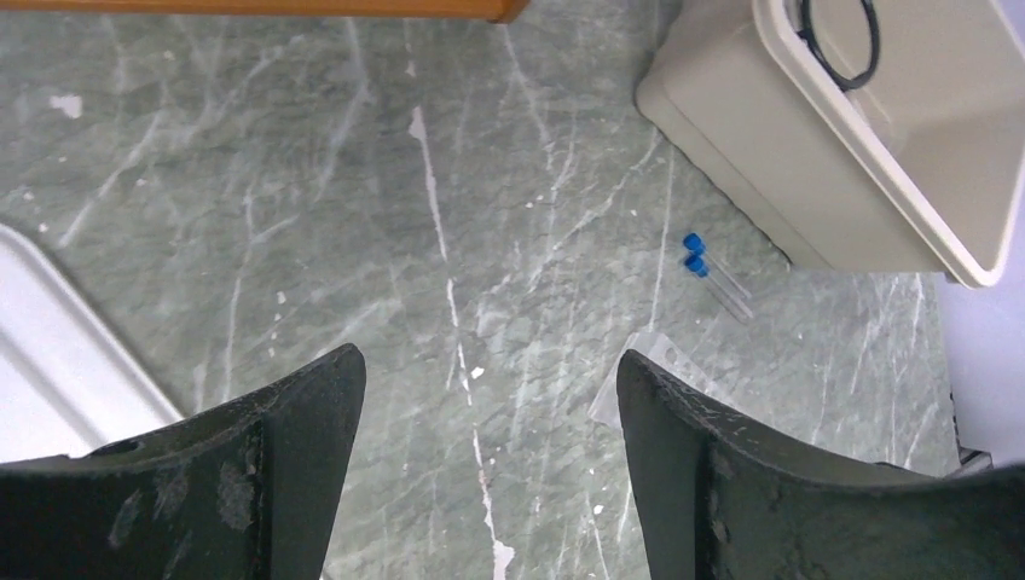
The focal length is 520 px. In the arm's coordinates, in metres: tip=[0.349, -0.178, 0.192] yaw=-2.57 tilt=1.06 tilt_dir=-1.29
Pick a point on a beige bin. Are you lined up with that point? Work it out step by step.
Beige bin: at (869, 172)
Where the gripper would land if lowered straight down: (359, 348)
Offset right in the image ~ 0.278 m
Offset up in the image ~ 0.112 m
Image right, in the arm's axes = (cos(yaw), sin(yaw)) = (cos(-2.57), sin(-2.57)) = (-0.841, -0.541)
Image up, in the arm's axes = (-sin(yaw), cos(yaw)) = (0.541, -0.841)
Move = offset right * image right + offset up * image up = 0.278 * (-0.841, -0.541) + 0.112 * (0.541, -0.841) = (-0.173, -0.245) m
New position = tip + move = (0.349, -0.178) + (-0.173, -0.245) = (0.176, -0.423) m
Length of the move = sqrt((-0.173)**2 + (-0.245)**2) = 0.300 m
Lined up (within 0.02 m)? 0.300 >= 0.02, so no
